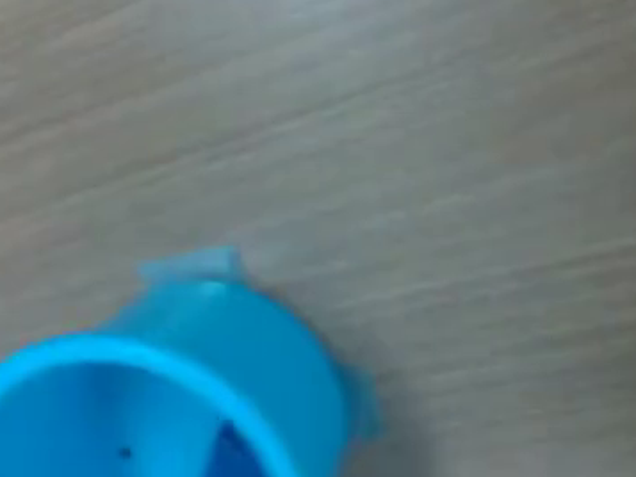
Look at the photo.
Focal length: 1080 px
What's the distance to point (223, 349) from the camera position?
In this image, the depth of point (223, 349) is roughly 267 mm.
Tell me the distance from the viewpoint to point (89, 257).
The picture puts point (89, 257) at a depth of 333 mm.
Please give distance of point (583, 442) from point (159, 239).
Point (583, 442) and point (159, 239) are 137 mm apart.
Tell me the distance from the viewpoint to point (25, 161).
Point (25, 161) has a depth from the camera of 329 mm.
Give the depth of point (159, 239) relative to the camera.
The camera sees point (159, 239) at a depth of 325 mm.
